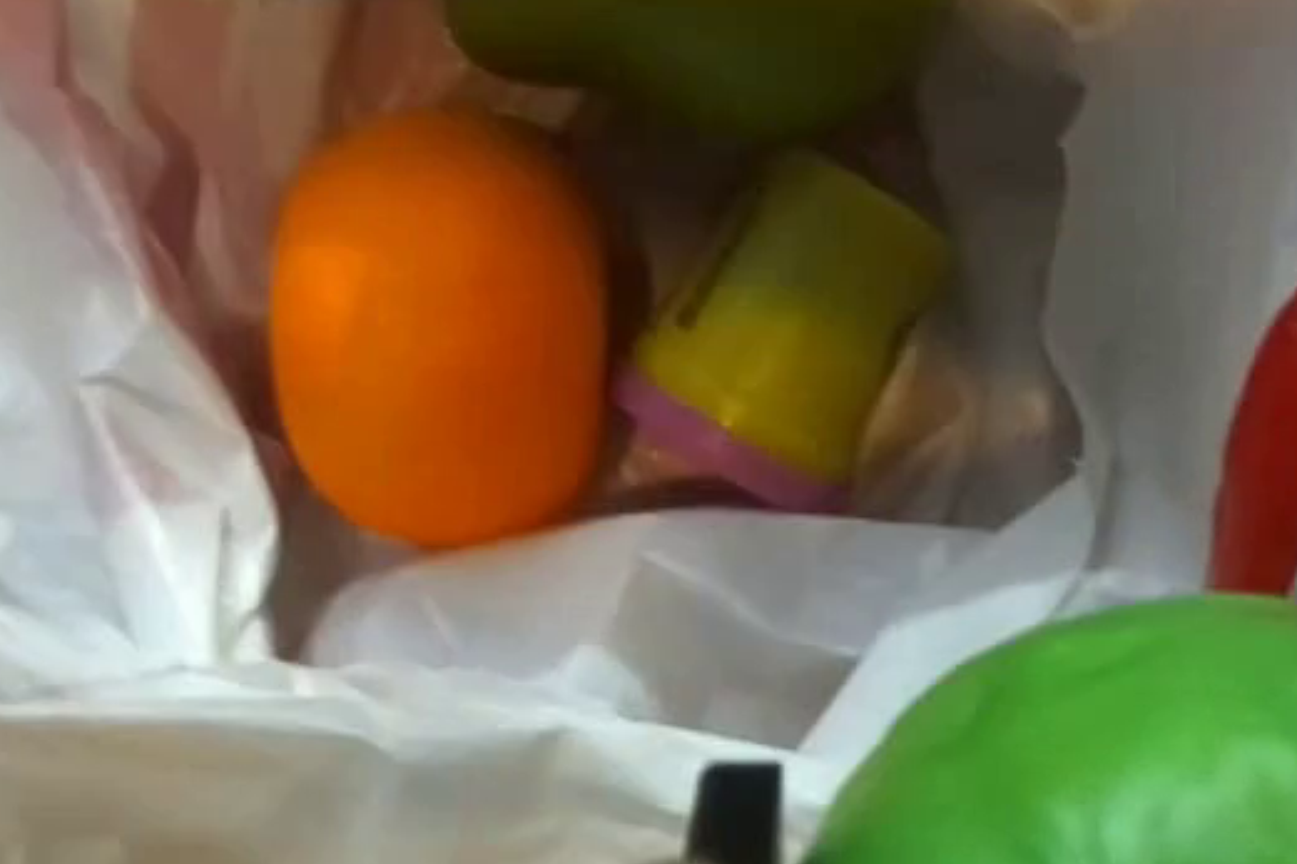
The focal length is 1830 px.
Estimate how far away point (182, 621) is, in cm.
32.9
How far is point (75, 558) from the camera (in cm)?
33.5
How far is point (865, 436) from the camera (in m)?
0.340
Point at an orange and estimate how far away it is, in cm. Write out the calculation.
Pixel: (441, 227)
Edge pixels: (436, 110), (436, 546)
Apparent size = 546 − 110 = 436 px
Actual size ≈ 8.0 cm
Depth = focal length × actual size ÷ apparent size = 1830 × 8.0 ÷ 436 = 33.6 cm
